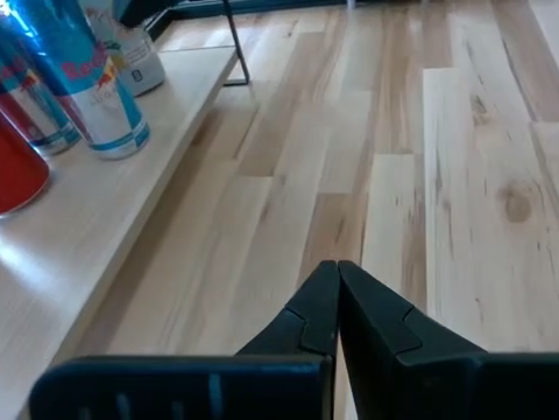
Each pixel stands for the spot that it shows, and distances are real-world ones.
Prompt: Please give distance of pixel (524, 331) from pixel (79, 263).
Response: The 3D distance between pixel (524, 331) and pixel (79, 263) comes to 286 millimetres.

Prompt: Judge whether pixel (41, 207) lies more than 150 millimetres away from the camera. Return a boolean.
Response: true

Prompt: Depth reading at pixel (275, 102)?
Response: Pixel (275, 102) appears at a camera distance of 433 millimetres.

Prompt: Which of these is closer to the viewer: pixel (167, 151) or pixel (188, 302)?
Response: Of pixel (167, 151) and pixel (188, 302), the shallower in depth is pixel (188, 302).

